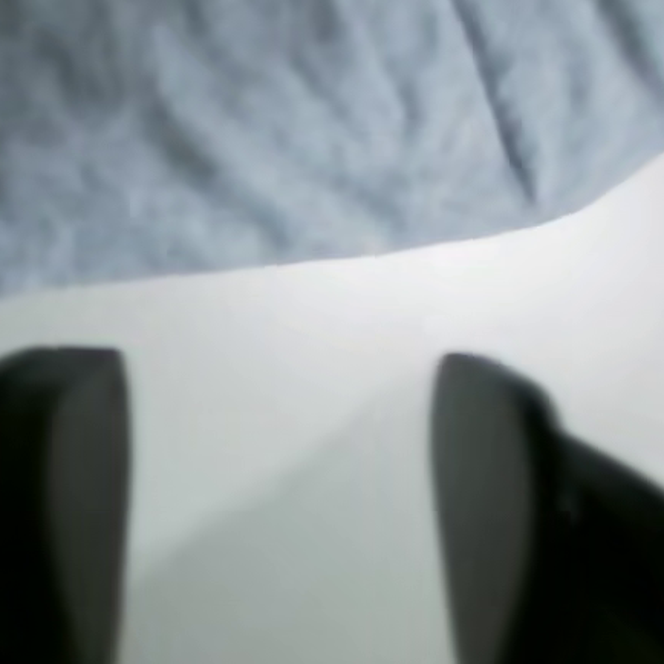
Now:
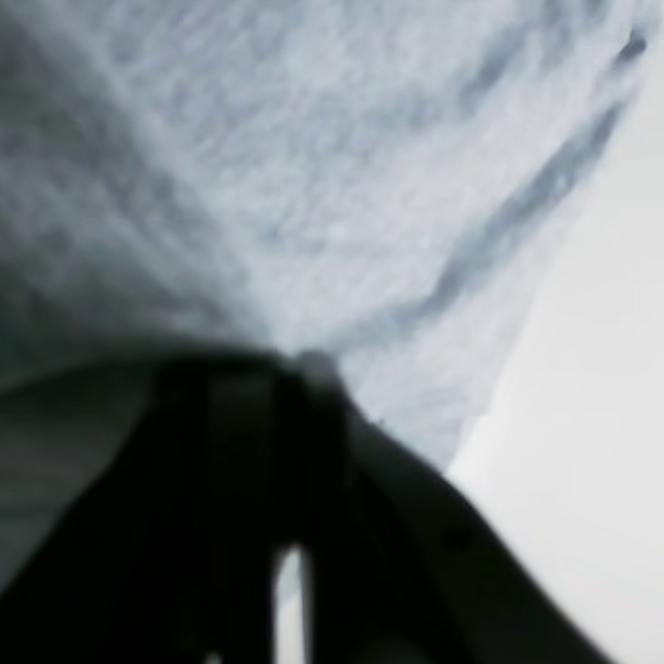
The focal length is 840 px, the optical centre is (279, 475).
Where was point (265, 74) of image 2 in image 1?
out of view
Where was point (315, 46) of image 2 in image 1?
out of view
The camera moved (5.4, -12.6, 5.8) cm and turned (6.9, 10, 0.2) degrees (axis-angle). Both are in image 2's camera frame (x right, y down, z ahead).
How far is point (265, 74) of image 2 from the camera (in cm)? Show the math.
In image 1: out of view, so can't triangulate
Estimated depth: about 18.5 cm
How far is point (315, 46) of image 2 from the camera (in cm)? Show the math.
In image 1: out of view, so can't triangulate
Estimated depth: about 19.1 cm
